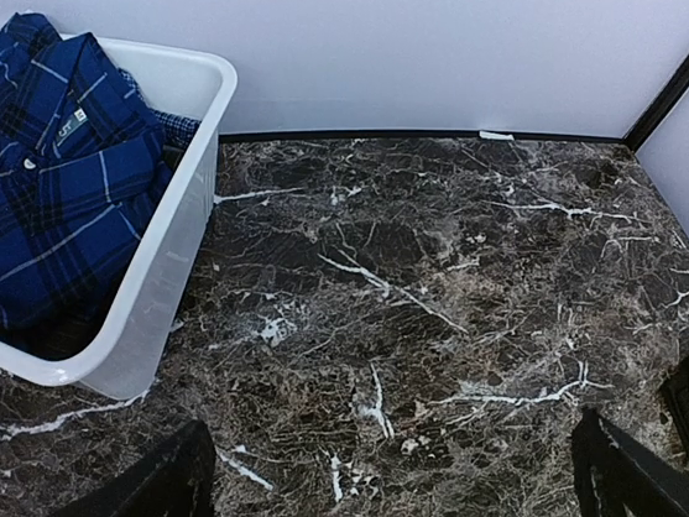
### If you covered the left half of this photo with your hand, would most of the white tub seen at (186, 83) still be visible?
1. yes
2. no
2. no

### After the wrist spins the camera 180 degrees about its viewing axis, where does the plaid cloth seen at (83, 173) appear, left or right?
1. left
2. right
2. right

